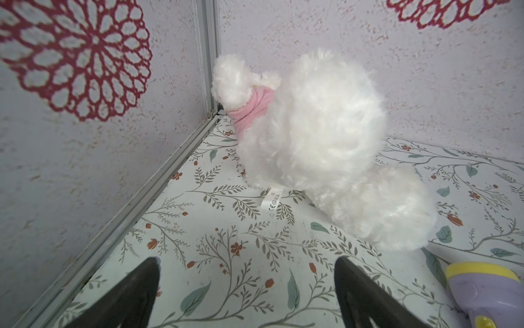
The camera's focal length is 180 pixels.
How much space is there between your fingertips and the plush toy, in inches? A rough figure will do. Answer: 3
